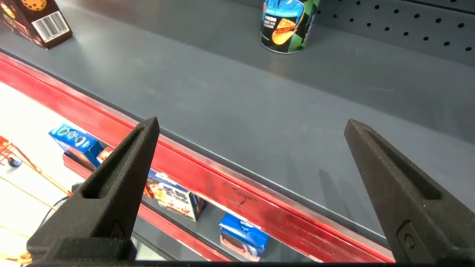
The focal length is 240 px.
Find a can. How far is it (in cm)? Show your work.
Location: (287, 14)
Endpoints: (261, 26), (311, 26)
Span in pixels = 311 - 261 = 50 px
Physical span ≈ 6.6 cm
Depth = focal length · physical span / span in pixels = 240 · 6.6 / 50 = 31.7 cm
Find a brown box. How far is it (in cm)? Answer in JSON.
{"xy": [32, 18], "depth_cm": 29.3}
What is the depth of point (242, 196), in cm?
21.6
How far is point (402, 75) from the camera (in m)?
0.30
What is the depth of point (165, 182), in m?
0.47
